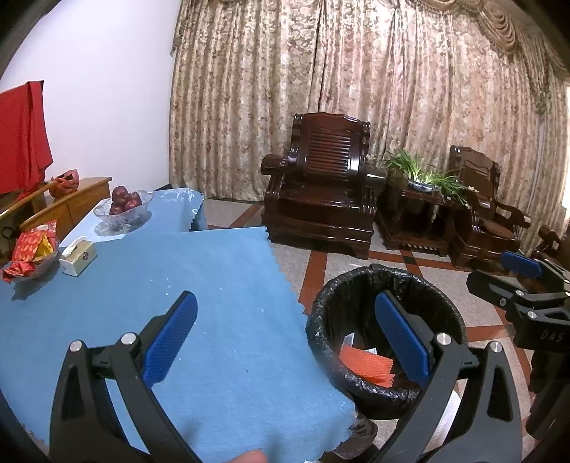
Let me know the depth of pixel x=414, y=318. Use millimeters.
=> Roughly 80 mm.
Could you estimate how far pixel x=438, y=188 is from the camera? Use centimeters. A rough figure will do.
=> Roughly 143 cm.
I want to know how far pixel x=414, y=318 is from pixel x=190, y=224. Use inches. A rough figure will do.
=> Roughly 41 in.
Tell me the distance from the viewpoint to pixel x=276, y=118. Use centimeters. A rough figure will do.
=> Roughly 200 cm.
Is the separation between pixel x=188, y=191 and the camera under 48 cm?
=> No.
